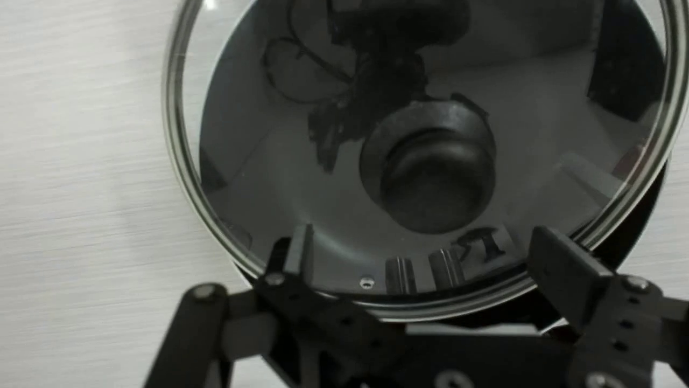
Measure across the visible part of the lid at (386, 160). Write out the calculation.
True size ~ 23.9 cm
Opposite edges: (174, 160), (665, 160)
Size in pixels = 665 - 174 = 491 px
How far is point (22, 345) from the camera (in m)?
0.400
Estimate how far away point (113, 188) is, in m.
0.340
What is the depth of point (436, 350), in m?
0.086
